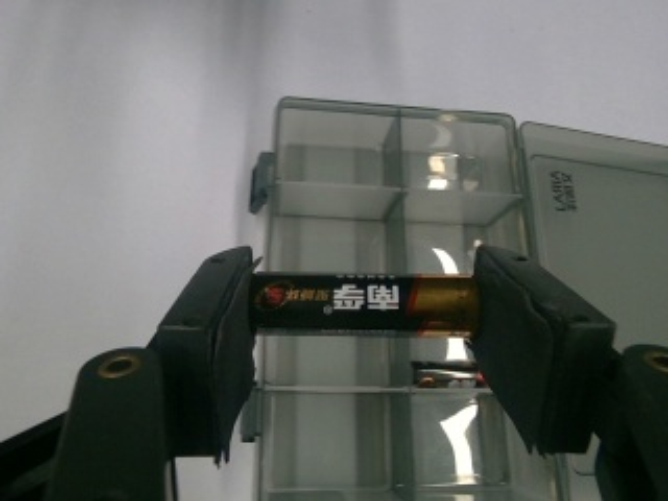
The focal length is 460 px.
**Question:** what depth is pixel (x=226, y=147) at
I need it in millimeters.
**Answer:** 272 millimeters

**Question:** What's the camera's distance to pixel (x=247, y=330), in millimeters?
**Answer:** 84 millimeters

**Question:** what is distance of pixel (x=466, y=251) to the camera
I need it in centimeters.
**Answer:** 27 centimeters

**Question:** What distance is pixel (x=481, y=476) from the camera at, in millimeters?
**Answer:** 232 millimeters

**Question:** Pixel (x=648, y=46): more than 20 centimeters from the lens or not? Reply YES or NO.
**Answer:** YES

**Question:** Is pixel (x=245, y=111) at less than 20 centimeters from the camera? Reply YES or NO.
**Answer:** NO

